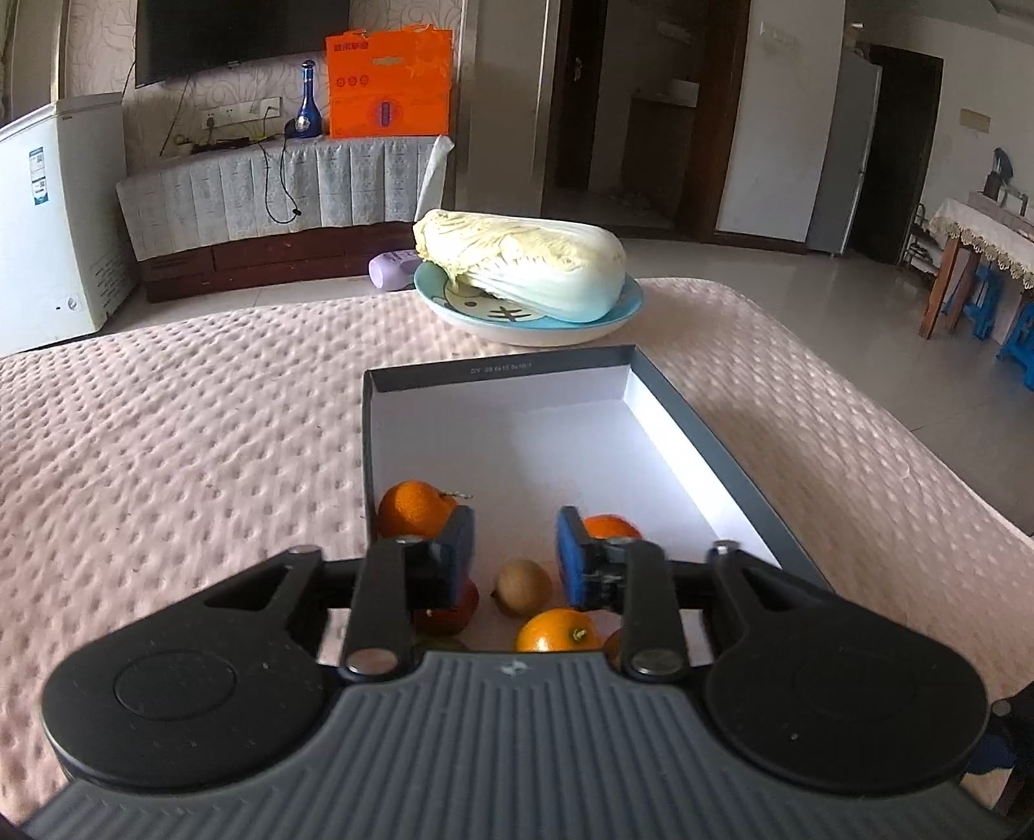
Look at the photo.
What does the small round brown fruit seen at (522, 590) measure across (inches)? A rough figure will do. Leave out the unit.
1
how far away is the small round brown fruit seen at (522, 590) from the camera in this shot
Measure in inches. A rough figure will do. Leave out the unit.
7
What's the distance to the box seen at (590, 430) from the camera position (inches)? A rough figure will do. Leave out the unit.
12
